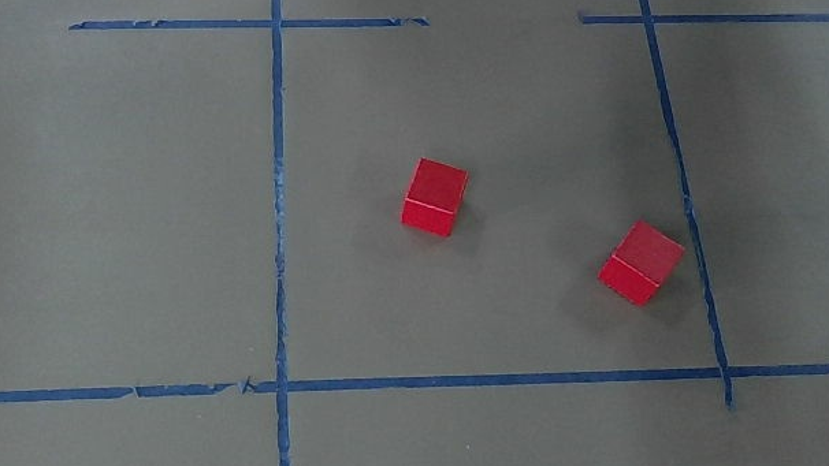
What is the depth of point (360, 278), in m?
0.885
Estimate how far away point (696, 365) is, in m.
0.857
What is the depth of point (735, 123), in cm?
97.3
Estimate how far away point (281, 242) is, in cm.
89.3
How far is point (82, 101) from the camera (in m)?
0.949
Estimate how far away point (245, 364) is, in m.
0.846
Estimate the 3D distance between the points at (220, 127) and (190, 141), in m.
0.033
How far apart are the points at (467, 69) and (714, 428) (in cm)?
43.1
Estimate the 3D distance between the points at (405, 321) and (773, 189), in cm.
39.8
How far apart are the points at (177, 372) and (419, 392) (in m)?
0.216
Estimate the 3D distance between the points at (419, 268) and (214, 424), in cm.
23.8
